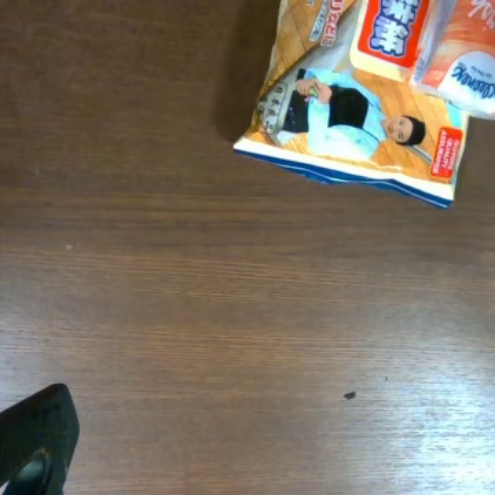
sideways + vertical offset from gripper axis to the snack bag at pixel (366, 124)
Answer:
1.4 inches to the right and 1.1 inches up to line up with the snack bag at pixel (366, 124).
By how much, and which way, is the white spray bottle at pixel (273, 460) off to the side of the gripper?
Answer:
No white spray bottle in view, so I can't say.
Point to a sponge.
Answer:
There isn't a sponge in this view.
